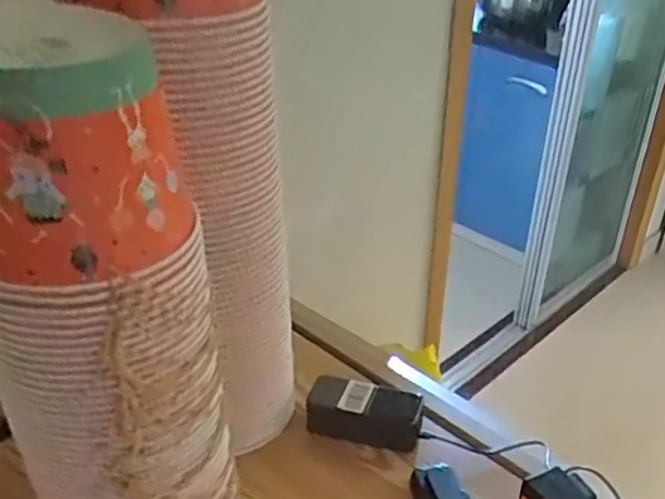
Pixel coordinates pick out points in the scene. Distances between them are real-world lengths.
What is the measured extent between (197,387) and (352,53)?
125.3 centimetres

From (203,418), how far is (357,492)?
232mm

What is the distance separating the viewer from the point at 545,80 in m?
2.288

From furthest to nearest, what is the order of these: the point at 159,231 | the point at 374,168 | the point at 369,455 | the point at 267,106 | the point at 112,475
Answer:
the point at 374,168, the point at 369,455, the point at 267,106, the point at 112,475, the point at 159,231

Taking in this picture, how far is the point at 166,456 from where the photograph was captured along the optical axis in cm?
58.1

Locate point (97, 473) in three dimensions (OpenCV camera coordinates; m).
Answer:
(-0.177, 0.174, 0.574)

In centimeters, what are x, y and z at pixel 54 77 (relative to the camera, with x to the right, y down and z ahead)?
(-14.6, -9.0, 43.9)

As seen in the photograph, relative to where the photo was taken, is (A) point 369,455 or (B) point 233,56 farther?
(A) point 369,455

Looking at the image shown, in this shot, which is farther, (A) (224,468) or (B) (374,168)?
(B) (374,168)

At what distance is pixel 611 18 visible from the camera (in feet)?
6.309

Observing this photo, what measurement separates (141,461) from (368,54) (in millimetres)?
1315

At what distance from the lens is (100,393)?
53.5 cm

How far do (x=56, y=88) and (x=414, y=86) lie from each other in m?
1.429

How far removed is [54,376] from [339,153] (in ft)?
4.930

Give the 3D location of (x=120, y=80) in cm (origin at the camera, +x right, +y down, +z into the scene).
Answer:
(-12.0, -9.6, 46.7)

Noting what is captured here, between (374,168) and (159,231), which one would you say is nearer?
(159,231)

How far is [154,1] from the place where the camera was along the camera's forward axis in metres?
0.571

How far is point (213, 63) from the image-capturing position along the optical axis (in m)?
0.592

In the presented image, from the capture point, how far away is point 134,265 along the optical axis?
496 mm

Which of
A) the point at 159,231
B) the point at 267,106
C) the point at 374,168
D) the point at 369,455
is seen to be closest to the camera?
the point at 159,231

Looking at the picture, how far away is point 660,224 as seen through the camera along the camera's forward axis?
2.541 meters

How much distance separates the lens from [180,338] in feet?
1.793

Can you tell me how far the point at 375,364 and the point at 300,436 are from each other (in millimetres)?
164
